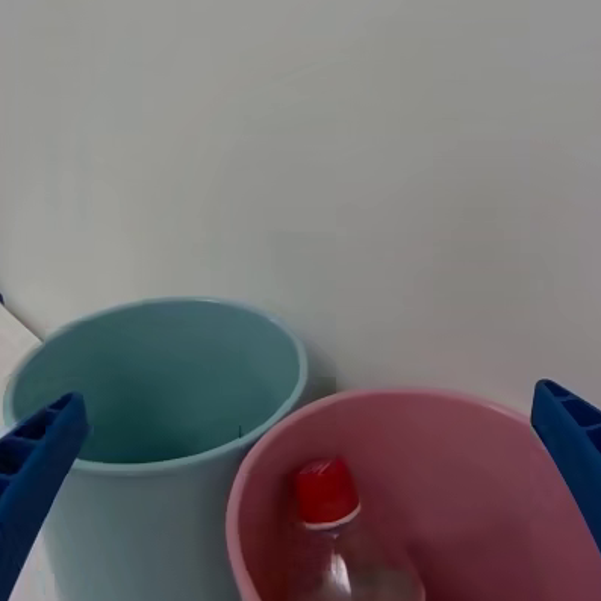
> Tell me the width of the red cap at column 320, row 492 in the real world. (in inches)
1.1
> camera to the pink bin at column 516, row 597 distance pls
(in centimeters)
29.7
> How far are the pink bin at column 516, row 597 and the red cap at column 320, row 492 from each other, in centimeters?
11.9
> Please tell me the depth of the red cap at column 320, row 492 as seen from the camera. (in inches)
11.0
